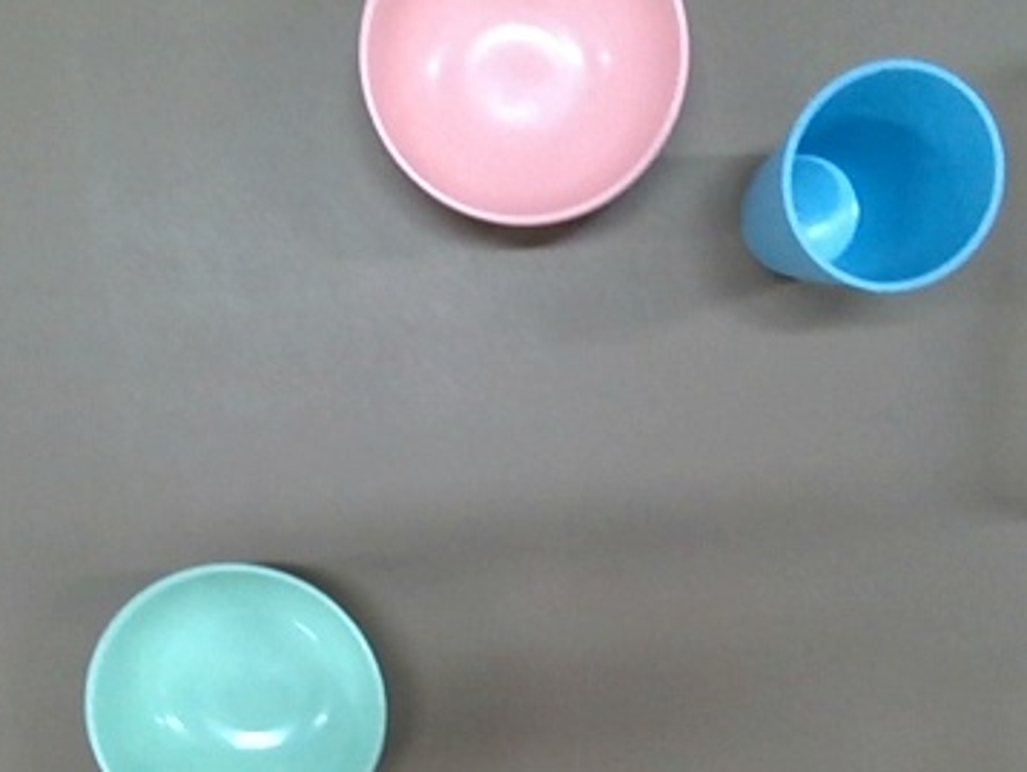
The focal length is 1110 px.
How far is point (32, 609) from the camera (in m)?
0.545
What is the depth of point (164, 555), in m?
0.542
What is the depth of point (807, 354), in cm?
52.7
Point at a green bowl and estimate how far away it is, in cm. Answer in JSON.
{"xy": [239, 704], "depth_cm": 54.6}
